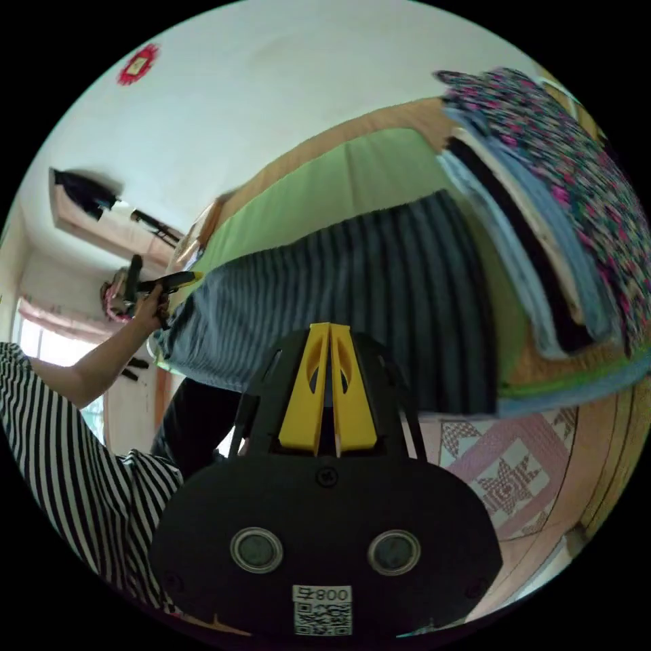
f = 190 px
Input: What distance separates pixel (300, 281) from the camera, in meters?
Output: About 0.319 meters from the camera.
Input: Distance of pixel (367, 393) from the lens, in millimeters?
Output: The camera is 76 millimeters from pixel (367, 393).
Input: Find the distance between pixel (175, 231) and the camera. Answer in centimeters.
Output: Its depth is about 102.4 centimeters.
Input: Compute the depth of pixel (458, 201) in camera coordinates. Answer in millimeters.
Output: Close to 215 millimeters.
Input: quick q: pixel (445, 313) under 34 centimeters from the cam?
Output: yes
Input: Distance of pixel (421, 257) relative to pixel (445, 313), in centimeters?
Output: About 8.0 centimeters.
